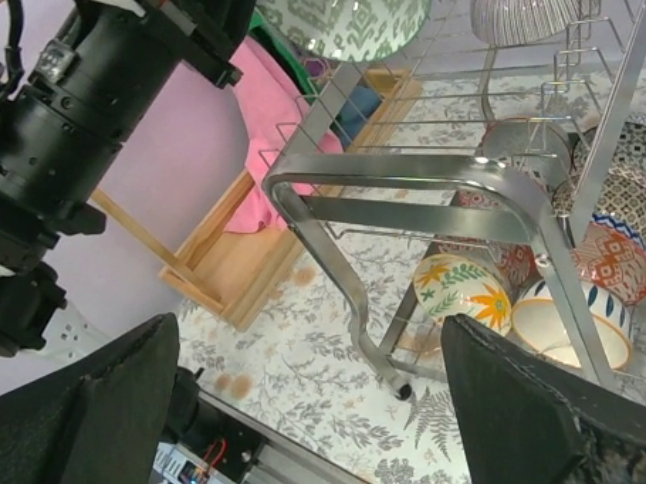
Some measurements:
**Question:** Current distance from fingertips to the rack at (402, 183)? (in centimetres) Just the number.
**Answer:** 17.8

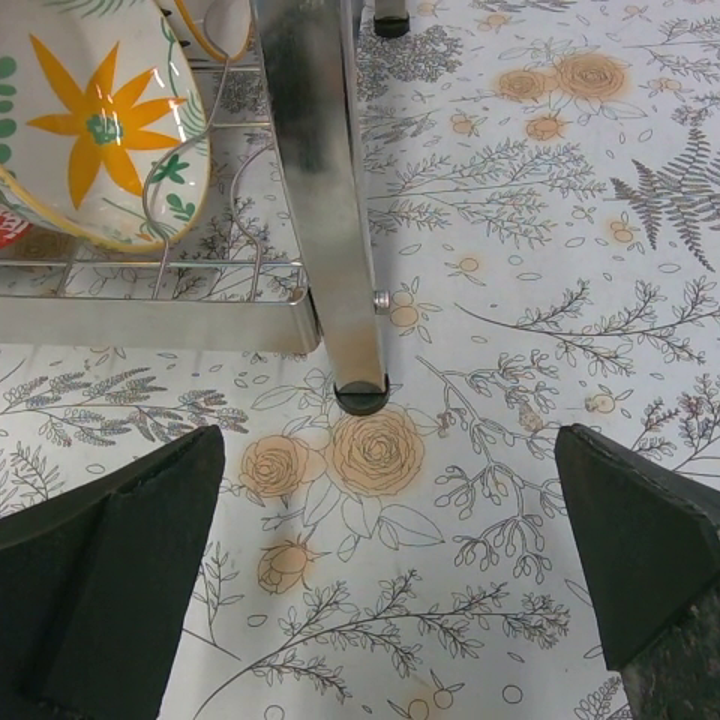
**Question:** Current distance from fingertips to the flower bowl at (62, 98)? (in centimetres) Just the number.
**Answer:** 21.4

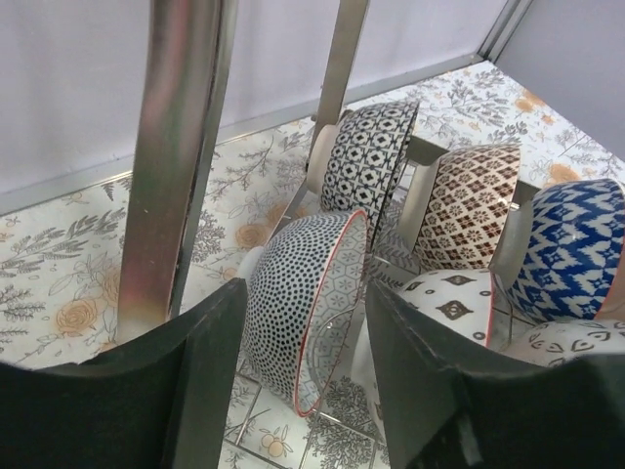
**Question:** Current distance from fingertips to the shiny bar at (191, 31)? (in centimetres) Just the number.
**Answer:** 9.4

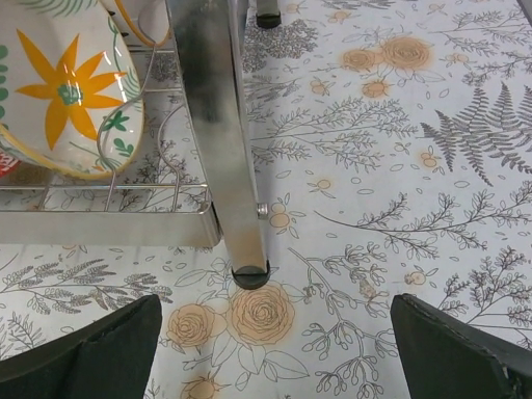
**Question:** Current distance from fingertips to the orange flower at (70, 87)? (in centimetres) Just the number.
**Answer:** 21.2

